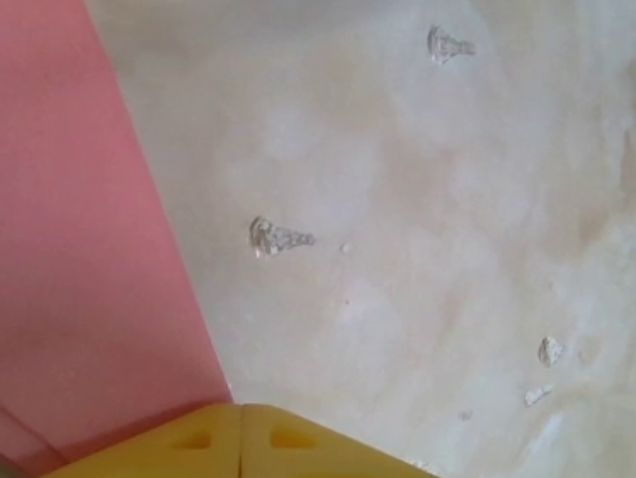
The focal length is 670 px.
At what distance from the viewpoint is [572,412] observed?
0.16m

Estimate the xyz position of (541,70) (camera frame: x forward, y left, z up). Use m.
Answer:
(0.149, -0.048, 0.036)

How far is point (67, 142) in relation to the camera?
0.08 m

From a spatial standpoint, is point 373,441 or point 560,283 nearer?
point 373,441

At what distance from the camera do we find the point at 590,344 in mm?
167

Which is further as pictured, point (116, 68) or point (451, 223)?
point (451, 223)

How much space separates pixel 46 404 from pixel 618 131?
14.9cm

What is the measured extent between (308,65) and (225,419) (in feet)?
0.18

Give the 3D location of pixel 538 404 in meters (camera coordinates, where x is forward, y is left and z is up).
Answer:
(0.153, -0.047, -0.035)

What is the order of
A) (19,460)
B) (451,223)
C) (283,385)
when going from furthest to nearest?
(451,223) > (283,385) > (19,460)

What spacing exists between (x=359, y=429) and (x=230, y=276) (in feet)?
0.12

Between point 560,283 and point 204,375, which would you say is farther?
point 560,283

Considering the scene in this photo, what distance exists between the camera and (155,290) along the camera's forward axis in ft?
0.29

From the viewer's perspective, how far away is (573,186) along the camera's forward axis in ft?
0.52

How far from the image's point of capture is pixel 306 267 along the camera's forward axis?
10.6cm

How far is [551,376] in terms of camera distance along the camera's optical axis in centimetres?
15.6

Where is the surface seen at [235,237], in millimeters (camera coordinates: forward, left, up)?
(96, 12, 0)

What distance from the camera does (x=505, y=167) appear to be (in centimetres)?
14.1

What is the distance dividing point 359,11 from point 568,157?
0.07 m

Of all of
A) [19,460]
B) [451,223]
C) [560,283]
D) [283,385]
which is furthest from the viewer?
[560,283]

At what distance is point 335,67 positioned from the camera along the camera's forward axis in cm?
10.8

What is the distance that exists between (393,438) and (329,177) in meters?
0.05
